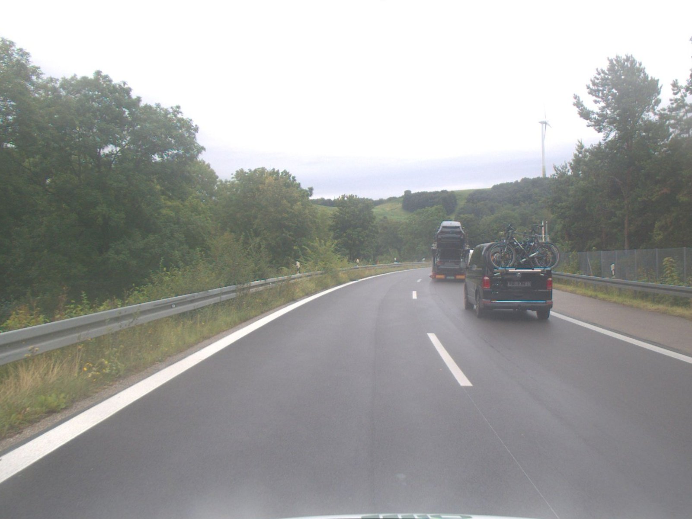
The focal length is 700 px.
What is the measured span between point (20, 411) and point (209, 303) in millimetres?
9066

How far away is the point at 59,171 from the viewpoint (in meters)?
43.9

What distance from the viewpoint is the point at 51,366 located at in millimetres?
8214

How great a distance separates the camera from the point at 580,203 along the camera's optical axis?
180 ft

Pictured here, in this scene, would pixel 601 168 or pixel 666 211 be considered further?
pixel 601 168

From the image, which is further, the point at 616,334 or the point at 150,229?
the point at 150,229

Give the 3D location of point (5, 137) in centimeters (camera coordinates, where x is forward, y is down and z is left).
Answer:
(3623, -589, 1722)

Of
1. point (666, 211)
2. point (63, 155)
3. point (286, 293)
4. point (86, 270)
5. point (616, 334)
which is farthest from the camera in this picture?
point (63, 155)

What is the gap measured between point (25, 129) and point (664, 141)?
31.3m

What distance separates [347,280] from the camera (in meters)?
39.6

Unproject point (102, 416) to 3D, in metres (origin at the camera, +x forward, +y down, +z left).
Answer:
(6.54, 1.37, 2.24)

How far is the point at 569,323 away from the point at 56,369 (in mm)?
11609

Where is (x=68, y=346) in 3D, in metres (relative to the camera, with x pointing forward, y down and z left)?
(8.64, 1.01, 3.36)

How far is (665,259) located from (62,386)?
19398mm

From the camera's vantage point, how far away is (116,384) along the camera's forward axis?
8.16 metres

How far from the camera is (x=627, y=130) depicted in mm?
37516

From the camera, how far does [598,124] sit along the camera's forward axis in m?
39.3

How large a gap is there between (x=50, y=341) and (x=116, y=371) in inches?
36.4

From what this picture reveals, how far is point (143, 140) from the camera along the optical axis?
3845 centimetres

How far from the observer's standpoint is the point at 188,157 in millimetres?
40372

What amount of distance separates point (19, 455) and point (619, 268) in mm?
29322

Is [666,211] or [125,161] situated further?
[125,161]

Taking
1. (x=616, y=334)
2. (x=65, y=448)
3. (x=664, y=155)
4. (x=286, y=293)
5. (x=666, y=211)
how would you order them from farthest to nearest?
(x=664, y=155) → (x=666, y=211) → (x=286, y=293) → (x=616, y=334) → (x=65, y=448)
